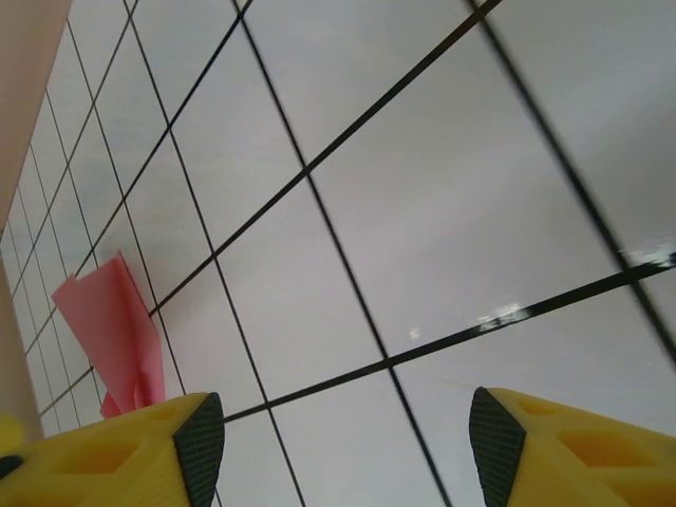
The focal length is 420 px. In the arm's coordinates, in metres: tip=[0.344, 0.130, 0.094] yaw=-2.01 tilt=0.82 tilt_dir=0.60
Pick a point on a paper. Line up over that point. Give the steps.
Paper: pixel (111, 329)
Spot straight below the gripper: (496, 335)
Offset right in the image ≈ -0.311 m
Offset up in the image ≈ -0.042 m
Image right, in the arm's axes = (cos(yaw), sin(yaw)) = (cos(-2.01), sin(-2.01)) = (-0.425, -0.905)
Image up, in the arm's axes = (-sin(yaw), cos(yaw)) = (0.905, -0.425)
Move = offset right × image right + offset up × image up = -0.311 × (-0.425, -0.905) + (-0.042) × (0.905, -0.425) = (0.094, 0.299) m
New position = tip + move = (0.344, 0.130) + (0.094, 0.299) = (0.438, 0.429) m
Distance to move = √(0.094² + 0.299²) = 0.313 m
Lined up before moving (within 0.02 m)? 0.313 ≥ 0.02, so no
